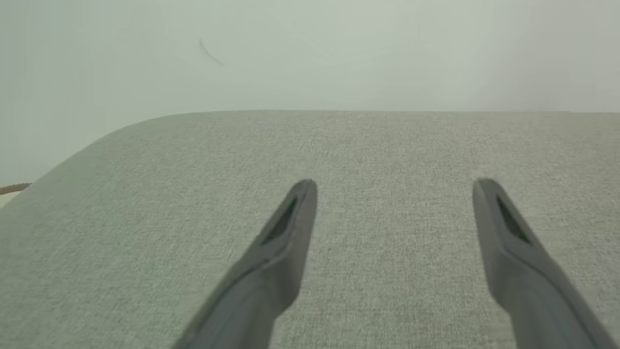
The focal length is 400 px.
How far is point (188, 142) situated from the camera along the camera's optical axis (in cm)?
36.9

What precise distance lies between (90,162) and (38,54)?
0.356 m

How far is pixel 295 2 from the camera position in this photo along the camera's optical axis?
0.502 meters

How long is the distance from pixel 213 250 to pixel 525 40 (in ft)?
1.478

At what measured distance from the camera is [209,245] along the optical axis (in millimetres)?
240

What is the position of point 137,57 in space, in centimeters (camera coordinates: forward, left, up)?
(58.6, 23.6, 16.4)

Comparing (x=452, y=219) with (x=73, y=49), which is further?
(x=73, y=49)

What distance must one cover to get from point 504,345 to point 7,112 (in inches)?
30.52

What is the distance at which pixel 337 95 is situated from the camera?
0.551m

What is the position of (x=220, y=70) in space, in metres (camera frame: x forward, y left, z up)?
(0.569, 0.122, 0.144)

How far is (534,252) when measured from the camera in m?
0.072

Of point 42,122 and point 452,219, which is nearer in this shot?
point 452,219

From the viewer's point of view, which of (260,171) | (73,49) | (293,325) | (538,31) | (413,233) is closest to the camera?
(293,325)

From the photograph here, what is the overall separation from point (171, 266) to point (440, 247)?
146mm

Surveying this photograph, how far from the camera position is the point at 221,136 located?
1.219ft

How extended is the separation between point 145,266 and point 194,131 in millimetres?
178

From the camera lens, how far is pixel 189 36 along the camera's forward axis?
0.554 m

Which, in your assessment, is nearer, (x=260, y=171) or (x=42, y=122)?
(x=260, y=171)

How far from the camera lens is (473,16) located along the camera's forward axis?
461mm

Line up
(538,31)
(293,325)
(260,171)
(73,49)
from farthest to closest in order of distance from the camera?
(73,49) → (538,31) → (260,171) → (293,325)

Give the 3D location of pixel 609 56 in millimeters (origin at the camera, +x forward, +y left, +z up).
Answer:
(443, -389, 155)

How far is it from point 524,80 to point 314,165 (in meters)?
0.359

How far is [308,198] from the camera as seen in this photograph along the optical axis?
0.103 metres
